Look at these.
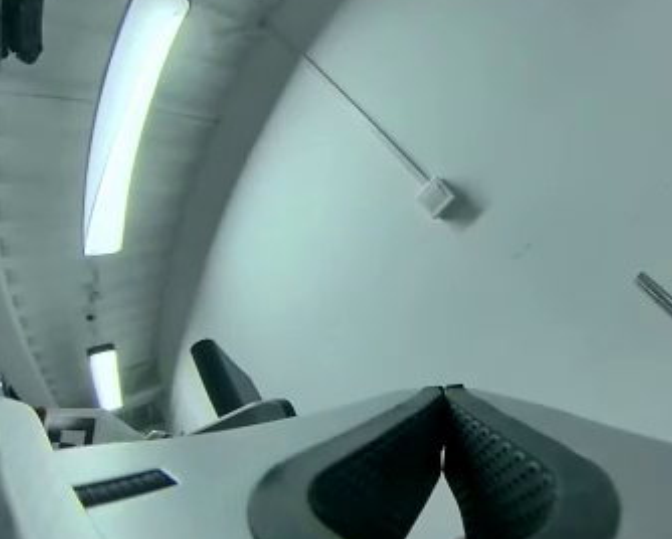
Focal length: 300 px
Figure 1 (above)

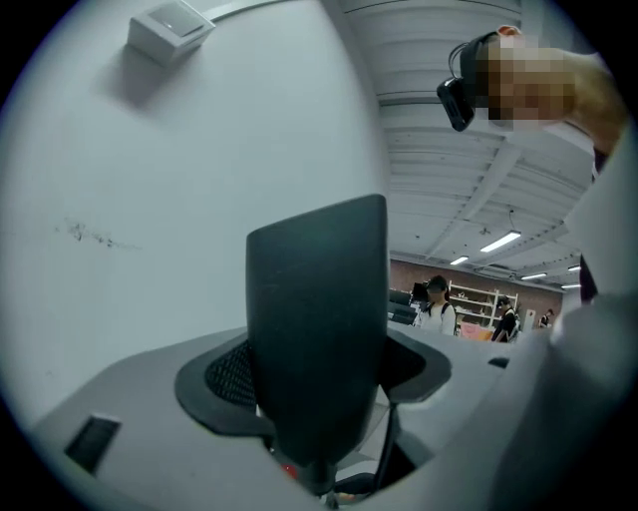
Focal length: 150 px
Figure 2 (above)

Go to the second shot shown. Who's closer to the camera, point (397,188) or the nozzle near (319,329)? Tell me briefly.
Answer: The nozzle near (319,329) is nearer the lens.
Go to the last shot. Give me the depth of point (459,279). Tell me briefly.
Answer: Around 515.4 centimeters.
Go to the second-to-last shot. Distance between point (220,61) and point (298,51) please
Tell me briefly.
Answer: Just about 46.9 centimeters.
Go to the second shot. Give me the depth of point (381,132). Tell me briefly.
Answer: I'd estimate 107.7 centimeters.
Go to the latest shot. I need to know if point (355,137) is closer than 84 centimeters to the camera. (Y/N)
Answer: Y
